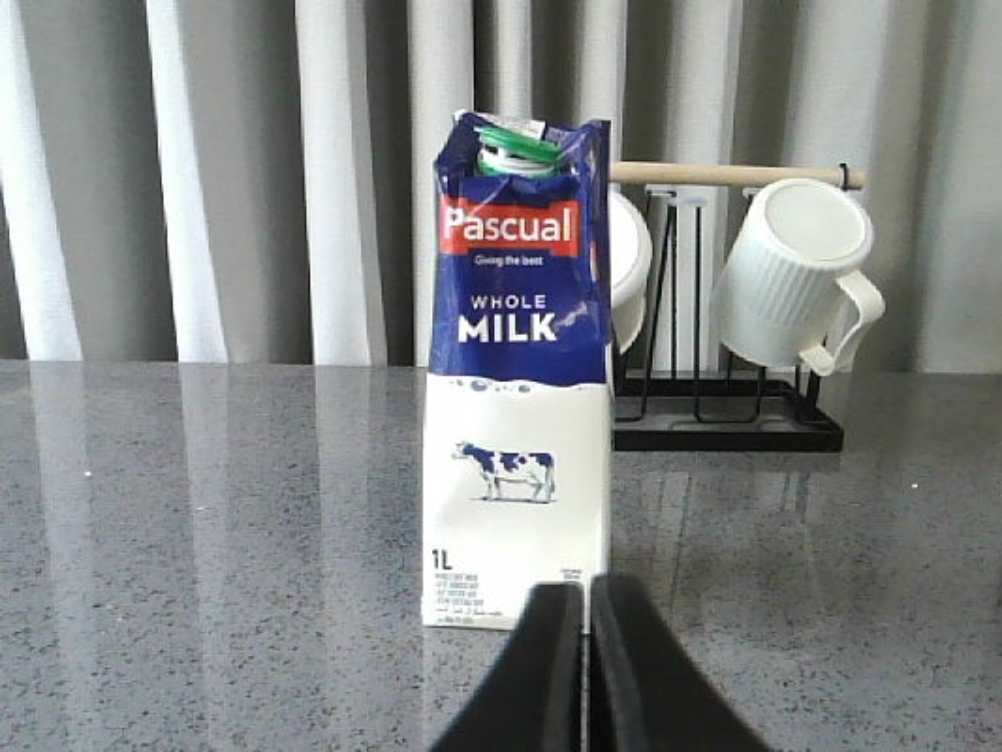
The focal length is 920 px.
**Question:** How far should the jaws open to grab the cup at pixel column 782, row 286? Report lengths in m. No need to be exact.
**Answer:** 0.09 m

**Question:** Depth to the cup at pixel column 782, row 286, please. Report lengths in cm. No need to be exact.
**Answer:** 54 cm

